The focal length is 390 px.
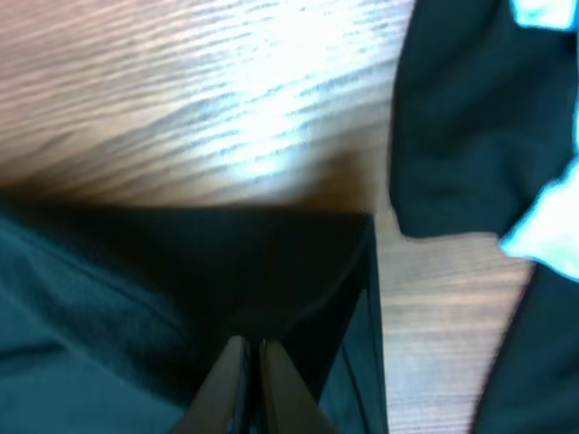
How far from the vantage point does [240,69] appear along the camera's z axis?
19.5 centimetres

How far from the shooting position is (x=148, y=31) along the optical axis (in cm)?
19.3

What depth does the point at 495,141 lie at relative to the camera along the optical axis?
18.2 centimetres

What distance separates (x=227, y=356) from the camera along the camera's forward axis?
0.259 ft

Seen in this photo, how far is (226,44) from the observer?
19.2cm

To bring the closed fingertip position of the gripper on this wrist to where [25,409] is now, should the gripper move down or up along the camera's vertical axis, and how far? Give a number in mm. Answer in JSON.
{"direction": "down", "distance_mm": 108}

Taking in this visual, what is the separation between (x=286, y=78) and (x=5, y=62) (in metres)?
0.158

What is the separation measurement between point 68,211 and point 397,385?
22.2 centimetres

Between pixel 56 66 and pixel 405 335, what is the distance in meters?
0.245

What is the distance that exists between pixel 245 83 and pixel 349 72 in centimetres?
5.1

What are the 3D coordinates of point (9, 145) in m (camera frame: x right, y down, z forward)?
(-0.166, -0.043, 0.216)

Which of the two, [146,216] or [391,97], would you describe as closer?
[391,97]

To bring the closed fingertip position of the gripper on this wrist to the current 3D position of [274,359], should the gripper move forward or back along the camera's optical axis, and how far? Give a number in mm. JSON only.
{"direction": "back", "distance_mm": 17}

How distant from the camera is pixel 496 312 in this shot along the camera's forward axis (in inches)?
8.62

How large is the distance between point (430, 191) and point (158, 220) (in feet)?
0.481

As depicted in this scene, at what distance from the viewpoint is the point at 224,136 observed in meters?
0.205

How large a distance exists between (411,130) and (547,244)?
0.269ft

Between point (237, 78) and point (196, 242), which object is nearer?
point (237, 78)

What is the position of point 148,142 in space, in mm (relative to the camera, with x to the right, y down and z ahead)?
(-78, -41, 209)

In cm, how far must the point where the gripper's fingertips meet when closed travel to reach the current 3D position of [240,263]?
13.0

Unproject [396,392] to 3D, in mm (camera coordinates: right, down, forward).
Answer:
(63, 104, 238)

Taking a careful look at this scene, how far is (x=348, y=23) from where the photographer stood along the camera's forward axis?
186 millimetres

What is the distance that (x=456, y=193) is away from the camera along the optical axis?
19.7 cm

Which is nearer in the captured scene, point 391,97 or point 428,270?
point 391,97

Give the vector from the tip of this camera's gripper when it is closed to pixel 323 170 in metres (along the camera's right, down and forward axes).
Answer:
(0.026, -0.059, 0.111)
